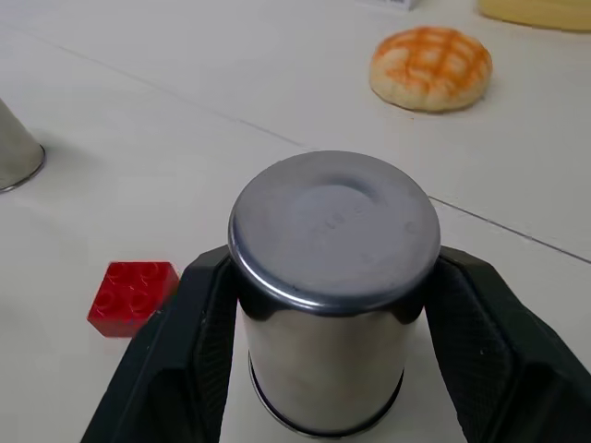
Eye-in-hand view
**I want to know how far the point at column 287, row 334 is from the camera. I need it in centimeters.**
~7.8 cm

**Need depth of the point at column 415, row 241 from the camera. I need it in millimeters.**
~78 mm

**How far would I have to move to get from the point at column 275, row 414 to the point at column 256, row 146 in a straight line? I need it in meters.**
~0.191 m

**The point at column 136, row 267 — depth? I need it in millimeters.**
~175 mm

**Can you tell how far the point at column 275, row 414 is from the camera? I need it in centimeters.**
~11.2 cm

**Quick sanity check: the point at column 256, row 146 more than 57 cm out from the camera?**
no

